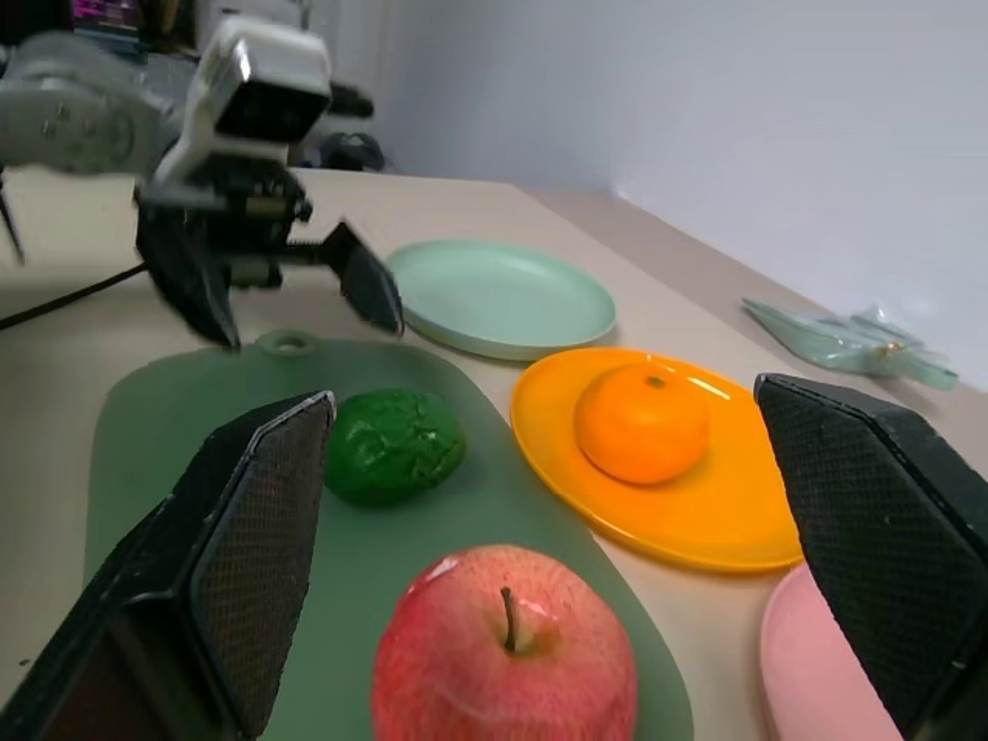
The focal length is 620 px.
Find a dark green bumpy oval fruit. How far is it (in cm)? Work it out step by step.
Pixel: (395, 446)
Opposite edges: (395, 389), (395, 502)
Size in the image = 502 − 389 = 113 px
Real size ≈ 5.0 cm
Depth = focal length × real size ÷ size in the image = 620 × 5.0 ÷ 113 = 27.4 cm
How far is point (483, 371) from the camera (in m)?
0.418
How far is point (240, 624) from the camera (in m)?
0.065
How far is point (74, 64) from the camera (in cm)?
29.3
